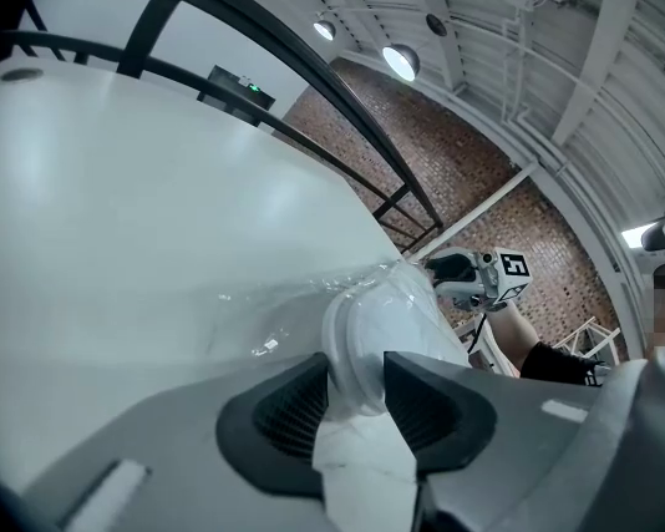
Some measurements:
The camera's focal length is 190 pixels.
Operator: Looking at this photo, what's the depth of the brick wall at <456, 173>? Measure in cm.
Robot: 241.2 centimeters
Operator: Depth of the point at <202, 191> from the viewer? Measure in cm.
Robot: 15.0 centimeters
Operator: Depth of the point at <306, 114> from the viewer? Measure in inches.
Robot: 169.9 inches
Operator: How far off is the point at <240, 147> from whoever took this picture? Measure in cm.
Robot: 24.8 centimeters
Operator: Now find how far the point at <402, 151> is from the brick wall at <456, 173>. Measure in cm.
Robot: 105.9 centimeters
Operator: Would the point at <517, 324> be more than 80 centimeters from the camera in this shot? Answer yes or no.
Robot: No
